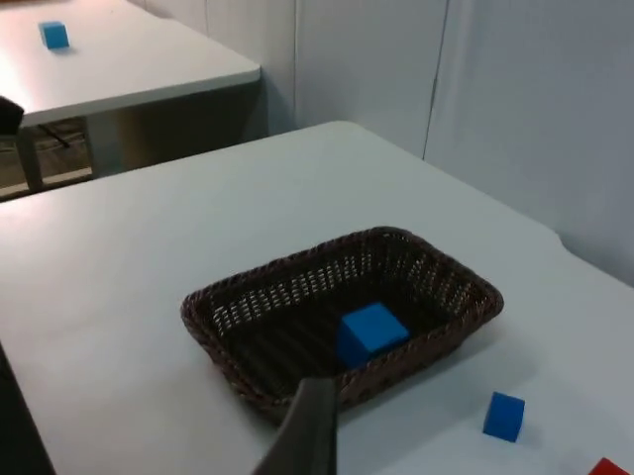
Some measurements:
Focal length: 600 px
**Question:** How much distance separates the camera from the small blue cube? Tell me briefly.
**Answer:** Maybe 1.40 m.

**Question:** Can you estimate how wide the small blue cube actually is? Tell me briefly.
**Answer:** Just about 0.06 m.

